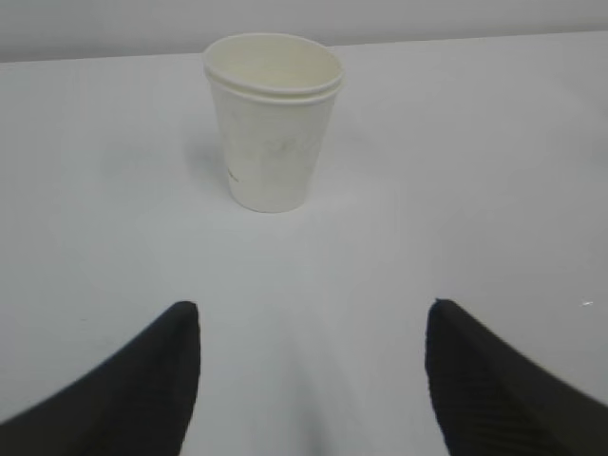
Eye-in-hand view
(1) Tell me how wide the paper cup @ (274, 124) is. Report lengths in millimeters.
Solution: approximately 64 mm
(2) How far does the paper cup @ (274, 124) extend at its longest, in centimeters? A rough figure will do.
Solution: approximately 11 cm
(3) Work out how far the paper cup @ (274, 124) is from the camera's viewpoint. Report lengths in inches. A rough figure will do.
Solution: approximately 10 in
